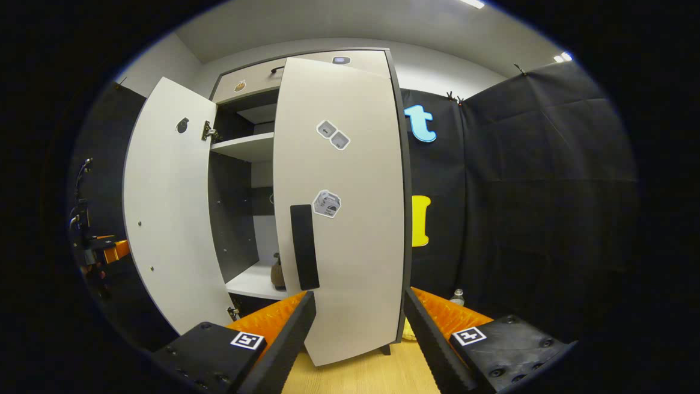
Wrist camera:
(1) Which is the more distant of the small bottle at <458, 298> and the long dark bar handle at <304, 247>?
A. the small bottle B. the long dark bar handle
Solution: A. the small bottle
(2) Which is the more distant of the surface at <396, 91> and the shoe cabinet at <250, 148>?
A. the surface at <396, 91> B. the shoe cabinet at <250, 148>
Solution: B. the shoe cabinet at <250, 148>
(3) Which is the more distant of the surface at <506, 276> and the surface at <292, 150>?
A. the surface at <292, 150> B. the surface at <506, 276>
Solution: B. the surface at <506, 276>
(4) Which is the more distant of the surface at <259, 258> and the surface at <399, 147>?
A. the surface at <259, 258> B. the surface at <399, 147>
Solution: A. the surface at <259, 258>
(5) Which is the more distant of the surface at <426, 329> and the surface at <409, 196>?
A. the surface at <409, 196> B. the surface at <426, 329>
Solution: A. the surface at <409, 196>
(6) If you stretched a string from the surface at <506, 276> straight to the long dark bar handle at <304, 247>, how long would it be?
A. 111 cm B. 263 cm C. 171 cm D. 405 cm
Solution: A. 111 cm
(7) How much is the distance from the shoe cabinet at <250, 148> to the small bottle at <458, 298>?
A. 193 cm B. 93 cm
Solution: B. 93 cm
(8) Next, the distance between the surface at <396, 91> and the surface at <399, 147>.
A. 8 cm B. 18 cm
Solution: B. 18 cm
